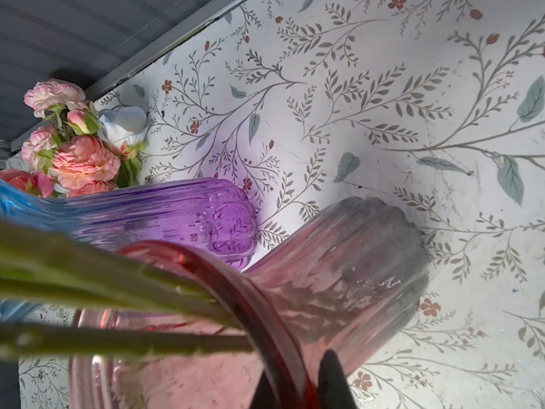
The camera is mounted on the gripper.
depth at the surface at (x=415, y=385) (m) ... 0.253
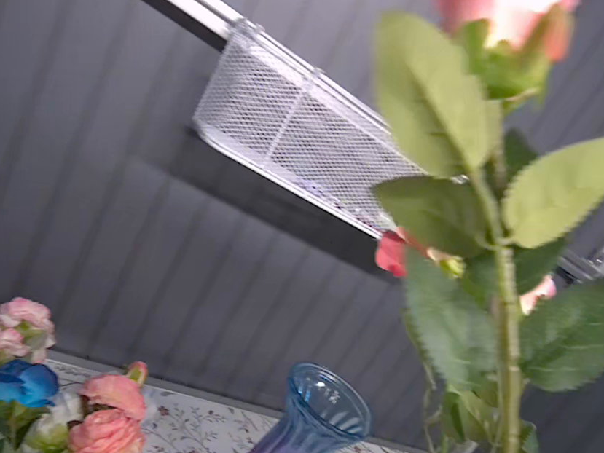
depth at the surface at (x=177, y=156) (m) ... 0.626
